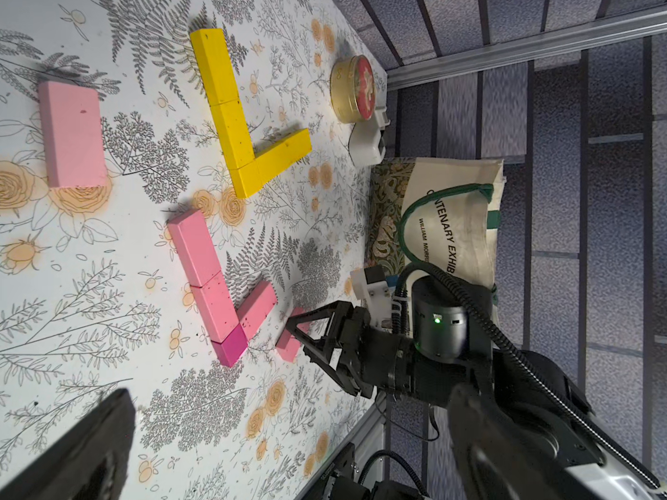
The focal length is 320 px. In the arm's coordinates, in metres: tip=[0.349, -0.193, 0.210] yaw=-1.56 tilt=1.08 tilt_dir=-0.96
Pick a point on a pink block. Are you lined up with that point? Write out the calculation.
Pink block: at (70, 107)
Spot straight below the gripper: (29, 318)
Offset right in the picture ≈ 0.009 m
Offset up in the picture ≈ 0.121 m
Picture right, in the arm's axes = (cos(yaw), sin(yaw)) = (cos(-1.56), sin(-1.56)) = (0.011, -1.000)
Picture up, in the arm's axes = (-sin(yaw), cos(yaw)) = (1.000, 0.011)
Move = offset right * picture right + offset up * picture up = 0.009 * (0.011, -1.000) + 0.121 * (1.000, 0.011) = (0.121, -0.008) m
Target = tip + move = (0.349, -0.193) + (0.121, -0.008) = (0.470, -0.201) m
Length of the move = sqrt(0.121^2 + (-0.008)^2) = 0.121 m
Lined up (within 0.02 m)? 0.121 >= 0.02, so no
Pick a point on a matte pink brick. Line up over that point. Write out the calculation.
Matte pink brick: at (258, 302)
Spot straight below the gripper: (29, 318)
Offset right in the picture ≈ 0.204 m
Offset up in the picture ≈ -0.022 m, after correcting for the viewing angle (in raw pixels, the point is above the landing spot)
Picture right, in the arm's axes = (cos(yaw), sin(yaw)) = (cos(-1.56), sin(-1.56)) = (0.011, -1.000)
Picture up, in the arm's axes = (-sin(yaw), cos(yaw)) = (1.000, 0.011)
Move = offset right * picture right + offset up * picture up = 0.204 * (0.011, -1.000) + (-0.022) * (1.000, 0.011) = (-0.020, -0.204) m
Target = tip + move = (0.349, -0.193) + (-0.020, -0.204) = (0.329, -0.397) m
Length of the move = sqrt((-0.020)^2 + (-0.204)^2) = 0.205 m
Lined up before moving (within 0.02 m)? 0.205 >= 0.02, so no
